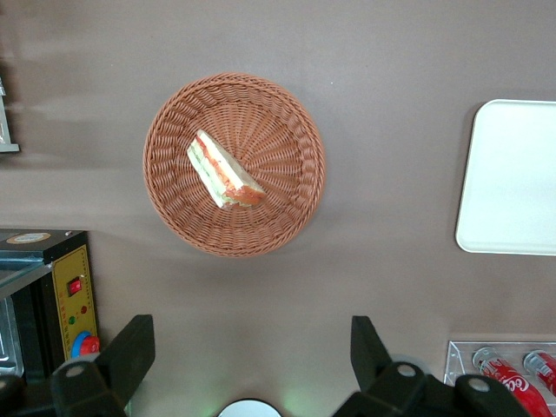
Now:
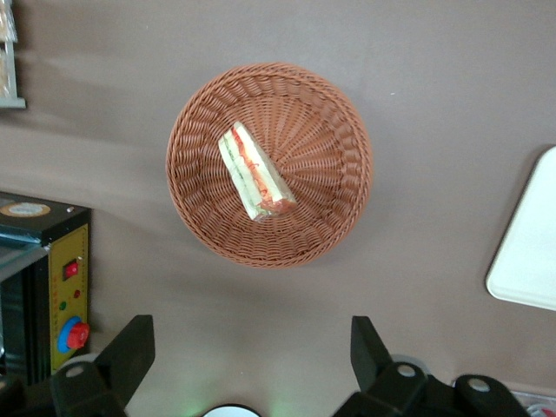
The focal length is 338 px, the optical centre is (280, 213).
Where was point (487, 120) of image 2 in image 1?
[421, 90]
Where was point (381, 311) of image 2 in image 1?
[366, 283]
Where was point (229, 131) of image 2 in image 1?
[195, 139]
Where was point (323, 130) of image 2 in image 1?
[277, 125]
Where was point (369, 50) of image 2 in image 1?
[303, 49]
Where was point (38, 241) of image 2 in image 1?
[41, 259]
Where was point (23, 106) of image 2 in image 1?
[17, 150]
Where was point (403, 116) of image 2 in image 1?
[345, 101]
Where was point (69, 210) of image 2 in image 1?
[67, 234]
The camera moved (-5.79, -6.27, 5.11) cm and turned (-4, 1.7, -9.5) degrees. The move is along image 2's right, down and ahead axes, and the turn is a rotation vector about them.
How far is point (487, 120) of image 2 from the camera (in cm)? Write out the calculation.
In image 1: (421, 90)
Lens distortion: small
Corrected for the turn = (421, 90) rotated by (4, -1.7, 9.5) degrees = (433, 89)
Disparity in x = 433 - 487 = -54 px
Pixels from centre = 433 - 280 = 153 px
Depth = (focal length × move right - pixels from centre × move ahead) / disparity = (338 × (-5.79) - 153 × 5.11) / (-54) = (-1957.02 - 781.83) / (-54) = -2738.85 / (-54) = 50.7 cm
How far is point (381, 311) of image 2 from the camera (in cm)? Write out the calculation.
In image 1: (366, 283)
Lens distortion: small
Corrected for the turn = (366, 283) rotated by (4, -1.7, 9.5) degrees = (344, 271)
Disparity in y = 271 - 311 = -40 px
Pixels from centre = 271 - 213 = 58 px
Depth = (focal length × move down - pixels from centre × move ahead) / disparity = (338 × (-6.27) - 58 × 5.11) / (-40) = (-2119.26 - 296.38) / (-40) = -2415.64 / (-40) = 60.4 cm
